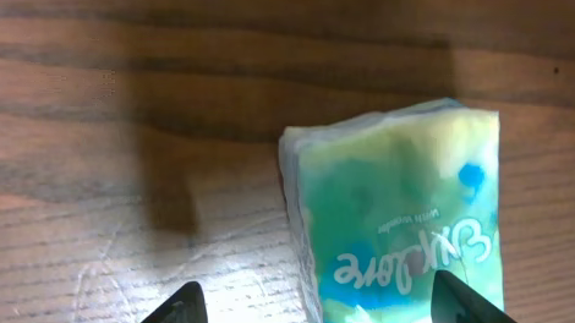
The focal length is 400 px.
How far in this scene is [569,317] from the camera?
0.464 feet

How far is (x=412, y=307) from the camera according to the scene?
0.326 feet

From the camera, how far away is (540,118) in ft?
0.41

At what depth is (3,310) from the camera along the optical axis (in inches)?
4.40

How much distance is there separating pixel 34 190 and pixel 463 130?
11.2 cm

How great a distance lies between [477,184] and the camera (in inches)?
3.93

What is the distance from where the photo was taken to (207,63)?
0.11 m

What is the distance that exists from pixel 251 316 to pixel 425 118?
79 millimetres

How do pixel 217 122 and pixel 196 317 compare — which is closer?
pixel 196 317

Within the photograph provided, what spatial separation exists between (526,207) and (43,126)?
148 millimetres

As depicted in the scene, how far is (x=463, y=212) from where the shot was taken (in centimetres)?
10.0

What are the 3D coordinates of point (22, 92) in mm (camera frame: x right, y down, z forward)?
(-66, -17, 103)

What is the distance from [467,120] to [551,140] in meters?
0.05

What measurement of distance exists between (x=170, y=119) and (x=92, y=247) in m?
0.04

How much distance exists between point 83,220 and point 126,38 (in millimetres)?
50

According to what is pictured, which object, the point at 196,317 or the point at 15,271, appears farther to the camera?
the point at 15,271

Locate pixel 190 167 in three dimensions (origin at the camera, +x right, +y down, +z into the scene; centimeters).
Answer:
(-2.7, 0.2, 11.2)

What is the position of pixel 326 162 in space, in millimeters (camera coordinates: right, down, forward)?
(9, 0, 95)

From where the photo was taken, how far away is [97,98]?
4.15 inches

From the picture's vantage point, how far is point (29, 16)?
10.0 centimetres
